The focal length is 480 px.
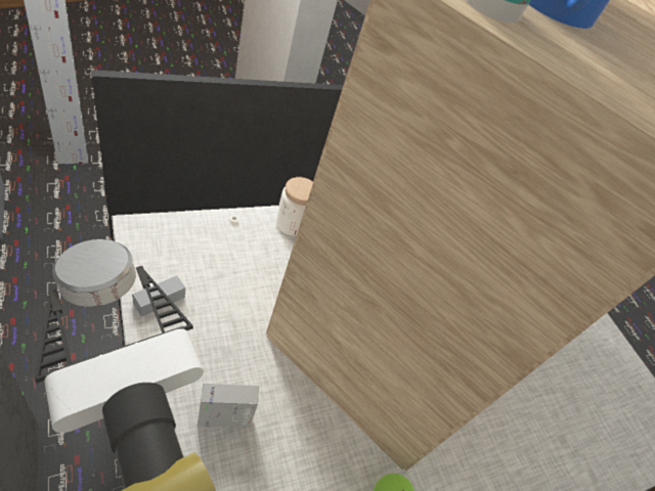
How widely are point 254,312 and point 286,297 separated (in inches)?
6.00

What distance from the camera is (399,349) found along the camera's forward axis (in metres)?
0.611

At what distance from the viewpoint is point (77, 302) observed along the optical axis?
1.885ft

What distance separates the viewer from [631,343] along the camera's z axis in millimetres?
2355

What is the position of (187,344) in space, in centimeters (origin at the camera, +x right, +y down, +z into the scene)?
(-14.9, 10.6, 52.6)

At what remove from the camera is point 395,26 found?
0.406m

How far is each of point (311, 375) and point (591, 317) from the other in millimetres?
492

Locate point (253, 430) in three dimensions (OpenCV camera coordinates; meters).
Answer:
(-0.112, 0.279, 0.736)

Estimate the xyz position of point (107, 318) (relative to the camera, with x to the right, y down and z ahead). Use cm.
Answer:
(-78.3, 26.2, 177.5)

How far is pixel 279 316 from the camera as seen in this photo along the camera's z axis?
2.546 ft

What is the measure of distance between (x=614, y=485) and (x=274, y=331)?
0.657 m

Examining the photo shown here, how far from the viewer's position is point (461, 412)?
589 mm

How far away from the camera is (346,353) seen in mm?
698

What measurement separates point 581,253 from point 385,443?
48.4cm

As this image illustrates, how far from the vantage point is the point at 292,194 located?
0.925 m

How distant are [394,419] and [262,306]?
31.6 cm

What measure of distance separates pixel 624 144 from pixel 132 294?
0.719 metres

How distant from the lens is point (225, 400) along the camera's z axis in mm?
664
